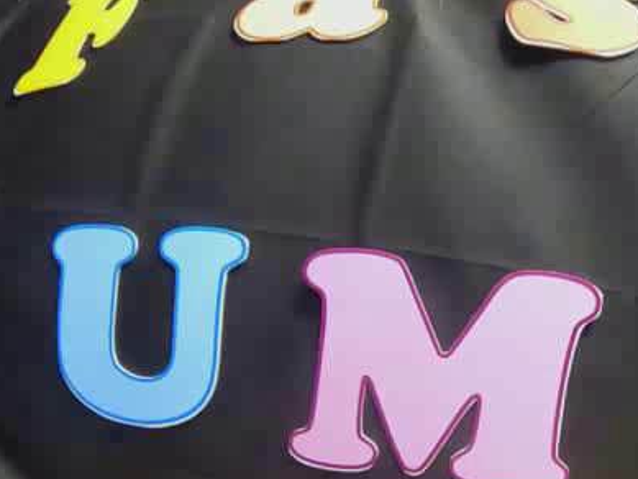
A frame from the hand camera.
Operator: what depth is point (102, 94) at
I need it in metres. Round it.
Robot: approx. 0.81 m
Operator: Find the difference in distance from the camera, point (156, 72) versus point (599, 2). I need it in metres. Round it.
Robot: approx. 0.14 m
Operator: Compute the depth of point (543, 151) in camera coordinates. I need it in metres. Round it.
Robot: approx. 0.62 m
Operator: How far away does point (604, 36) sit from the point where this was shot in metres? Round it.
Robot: approx. 0.64 m
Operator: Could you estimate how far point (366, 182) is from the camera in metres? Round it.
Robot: approx. 0.66 m
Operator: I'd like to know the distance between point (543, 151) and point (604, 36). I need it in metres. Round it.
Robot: approx. 0.25 m
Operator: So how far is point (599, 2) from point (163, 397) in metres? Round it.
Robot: approx. 0.90 m
